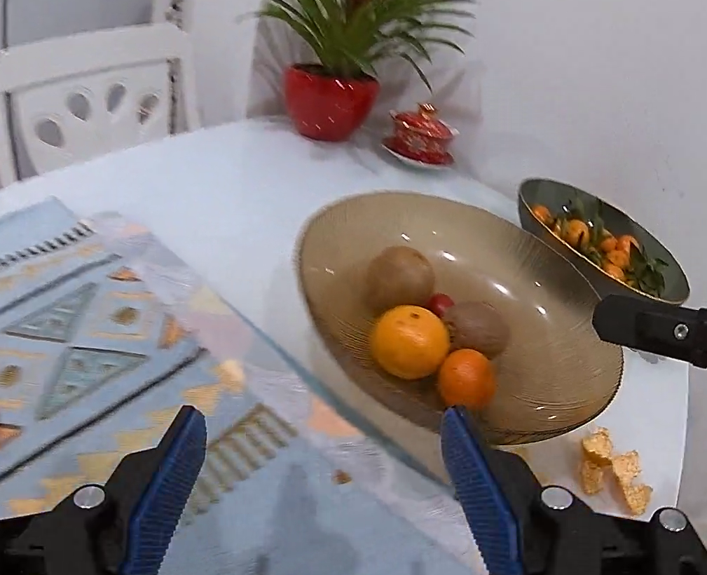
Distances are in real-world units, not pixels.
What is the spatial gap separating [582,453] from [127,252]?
42.0 centimetres

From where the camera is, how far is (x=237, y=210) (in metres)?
0.468

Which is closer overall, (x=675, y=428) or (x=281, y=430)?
(x=281, y=430)

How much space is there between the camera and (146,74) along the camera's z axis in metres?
0.604

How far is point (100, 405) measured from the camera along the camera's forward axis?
0.759ft

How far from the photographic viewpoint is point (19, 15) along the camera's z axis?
0.631m

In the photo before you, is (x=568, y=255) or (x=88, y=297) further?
(x=568, y=255)

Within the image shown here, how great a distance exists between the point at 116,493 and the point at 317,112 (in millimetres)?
657

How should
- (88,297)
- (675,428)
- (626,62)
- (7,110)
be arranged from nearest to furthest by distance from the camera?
(88,297), (675,428), (7,110), (626,62)

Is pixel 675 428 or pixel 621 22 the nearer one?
pixel 675 428

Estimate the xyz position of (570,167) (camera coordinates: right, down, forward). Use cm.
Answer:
(34.7, -19.1, 61.2)

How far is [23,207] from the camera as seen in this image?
15.26 inches

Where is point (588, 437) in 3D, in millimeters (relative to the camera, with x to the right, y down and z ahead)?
(194, 119, 301)

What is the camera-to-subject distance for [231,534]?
0.639 ft

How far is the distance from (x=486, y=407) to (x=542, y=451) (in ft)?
0.196

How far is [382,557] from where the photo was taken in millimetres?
202

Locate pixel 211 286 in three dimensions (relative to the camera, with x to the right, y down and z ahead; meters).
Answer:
(-0.122, -0.001, 0.358)

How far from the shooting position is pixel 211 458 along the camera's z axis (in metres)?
0.227

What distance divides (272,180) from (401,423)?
37.2 cm

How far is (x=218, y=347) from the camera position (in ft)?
0.960

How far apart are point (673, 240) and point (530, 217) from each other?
30.6cm

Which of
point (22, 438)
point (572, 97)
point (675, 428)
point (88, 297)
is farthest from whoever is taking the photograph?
point (572, 97)

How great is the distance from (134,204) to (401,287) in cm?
31.0
